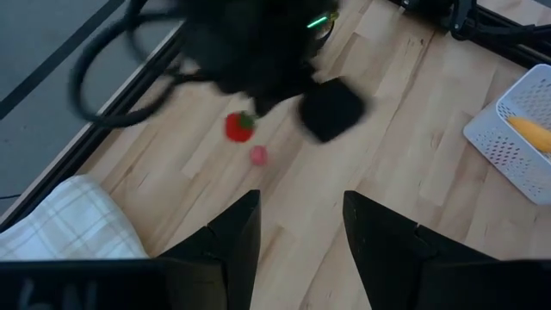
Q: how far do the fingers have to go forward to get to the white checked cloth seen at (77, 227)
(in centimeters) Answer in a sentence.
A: That'd be 19.6 cm.
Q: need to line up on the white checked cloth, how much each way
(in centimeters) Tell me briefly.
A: Just 26.0 cm left and 14.4 cm down.
